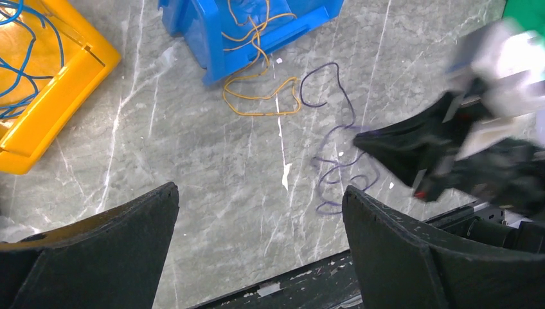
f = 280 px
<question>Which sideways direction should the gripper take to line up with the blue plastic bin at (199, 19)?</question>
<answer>Left.</answer>
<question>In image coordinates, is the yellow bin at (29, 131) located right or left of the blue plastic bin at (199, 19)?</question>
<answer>Left.</answer>
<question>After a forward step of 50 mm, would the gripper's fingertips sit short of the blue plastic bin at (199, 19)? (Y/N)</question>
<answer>Y.</answer>
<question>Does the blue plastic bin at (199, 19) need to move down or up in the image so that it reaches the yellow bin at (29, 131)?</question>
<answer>Down.</answer>
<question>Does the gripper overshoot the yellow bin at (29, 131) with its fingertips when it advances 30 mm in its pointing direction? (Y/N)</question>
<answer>N.</answer>
